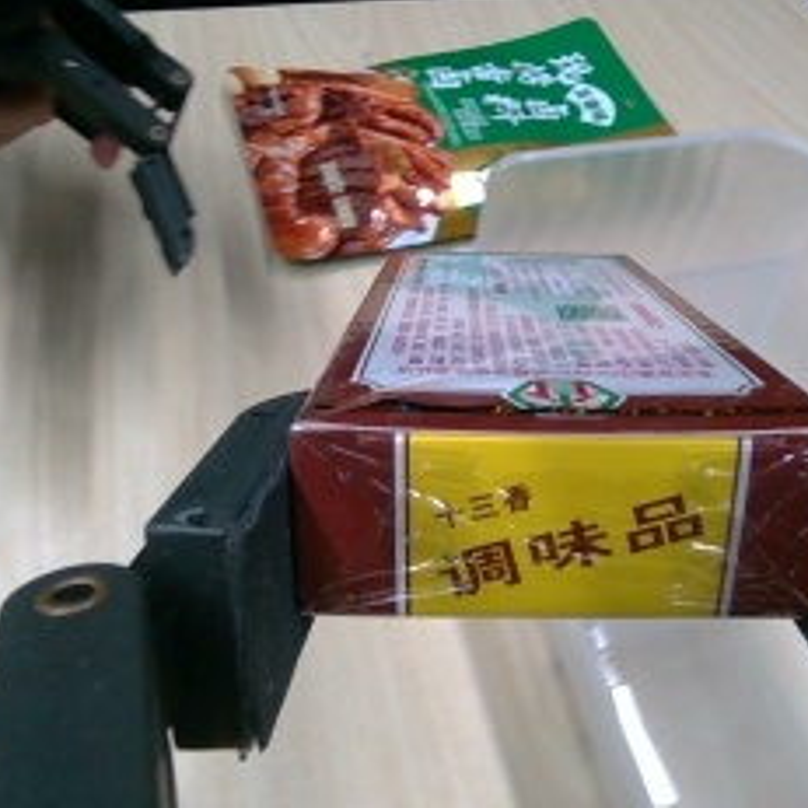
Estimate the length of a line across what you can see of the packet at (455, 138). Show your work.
True size ≈ 22.8 cm
Edge pixels: (249, 168), (654, 110)
Apparent size = √((654 - 249)² + (168 - 110)²) = 409 px
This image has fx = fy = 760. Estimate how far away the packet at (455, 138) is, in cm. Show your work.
Distance = focal length · true size / apparent size = 760 · 22.8 / 409 = 42.4 cm
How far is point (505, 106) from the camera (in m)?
0.422
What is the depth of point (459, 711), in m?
0.235
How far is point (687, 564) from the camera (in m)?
0.081
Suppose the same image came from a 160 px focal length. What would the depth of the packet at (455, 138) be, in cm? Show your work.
Distance = focal length · true size / apparent size = 160 · 22.8 / 409 = 8.9 cm
